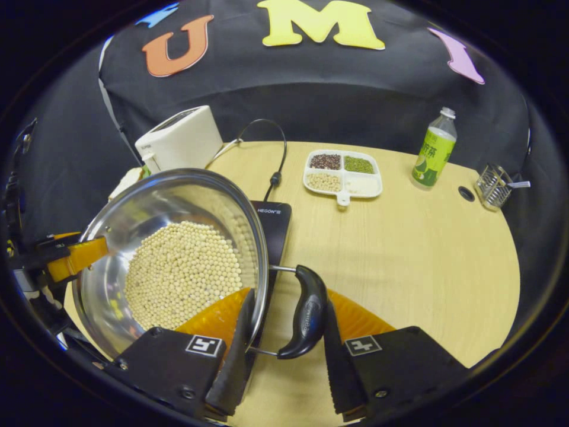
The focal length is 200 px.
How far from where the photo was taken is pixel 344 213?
1.067ft

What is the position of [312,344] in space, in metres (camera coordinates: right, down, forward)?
(0.017, 0.087, 0.087)

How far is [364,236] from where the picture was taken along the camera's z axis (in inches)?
11.38

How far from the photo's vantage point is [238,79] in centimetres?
43.6

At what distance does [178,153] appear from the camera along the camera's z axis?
33.5cm

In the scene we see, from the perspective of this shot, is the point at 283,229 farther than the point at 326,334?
Yes

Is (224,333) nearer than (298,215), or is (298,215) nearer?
(224,333)

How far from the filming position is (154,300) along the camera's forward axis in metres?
0.172

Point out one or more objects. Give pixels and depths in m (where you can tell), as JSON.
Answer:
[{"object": "pot", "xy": [169, 193], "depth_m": 0.224}, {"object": "green bottle", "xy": [433, 148], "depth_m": 0.264}, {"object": "power cord", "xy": [275, 179]}, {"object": "cooktop", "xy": [274, 228], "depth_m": 0.247}, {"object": "small wire rack", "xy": [494, 187]}]

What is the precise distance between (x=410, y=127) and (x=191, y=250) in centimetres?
69.0

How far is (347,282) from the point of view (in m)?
0.242

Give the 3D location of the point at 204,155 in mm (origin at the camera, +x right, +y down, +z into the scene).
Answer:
(-202, -170, 435)

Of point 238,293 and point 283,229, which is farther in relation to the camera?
point 283,229

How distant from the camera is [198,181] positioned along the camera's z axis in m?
0.207

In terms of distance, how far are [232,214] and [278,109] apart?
498 millimetres

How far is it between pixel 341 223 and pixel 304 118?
0.428 m

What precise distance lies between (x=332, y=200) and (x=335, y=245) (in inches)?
4.22

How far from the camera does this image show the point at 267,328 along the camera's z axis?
8.14 inches
